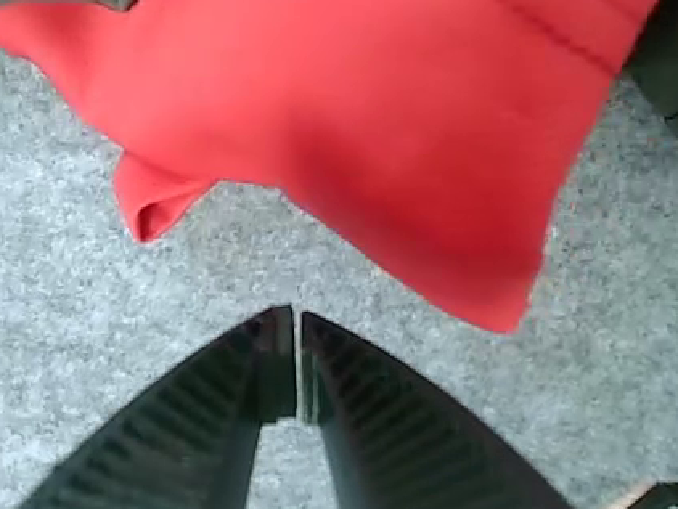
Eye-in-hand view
Prompt: what depth is the red shirt near (371, 124) at
(in meters) Round it.
Response: 0.11

Prompt: Pixel (103, 42) to pixel (405, 333), how far? (in meters) Round it.
Response: 0.11

Prompt: What's the camera depth reading for pixel (103, 42)? (in meters) Round it.
Response: 0.15

Prompt: Estimate how far from the lens pixel (572, 52) is. (in meters) Round it.
Response: 0.09

Prompt: the depth at pixel (121, 477)? (in meters) Round it.
Response: 0.09

